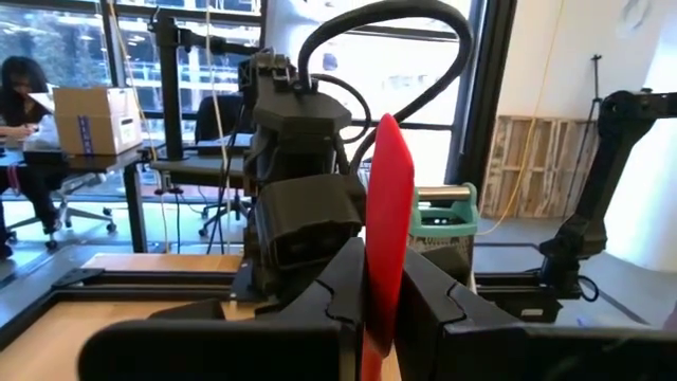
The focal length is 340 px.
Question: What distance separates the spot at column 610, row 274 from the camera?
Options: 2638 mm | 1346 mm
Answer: 2638 mm

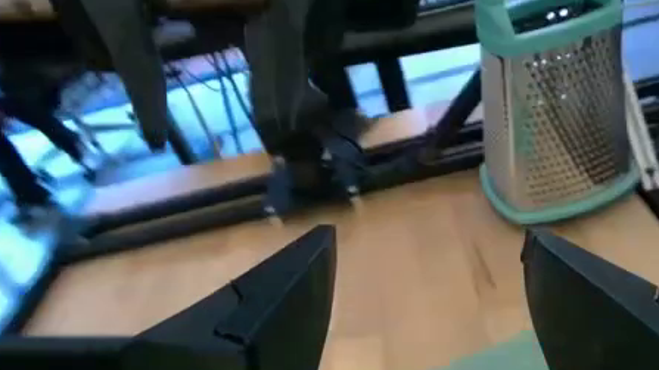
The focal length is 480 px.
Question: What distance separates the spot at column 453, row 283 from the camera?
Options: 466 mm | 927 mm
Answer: 466 mm

